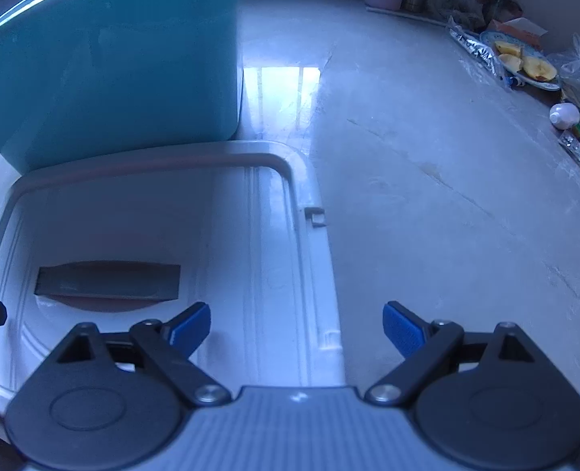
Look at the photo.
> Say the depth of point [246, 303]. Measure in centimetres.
Approximately 18.3cm.
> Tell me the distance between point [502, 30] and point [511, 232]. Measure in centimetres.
It comes to 58.8cm.
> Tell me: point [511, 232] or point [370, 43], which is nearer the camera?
Pretty sure it's point [511, 232].
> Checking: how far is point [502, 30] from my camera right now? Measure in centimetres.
Maybe 43.7cm.
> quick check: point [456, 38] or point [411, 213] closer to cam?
Point [411, 213] is nearer.
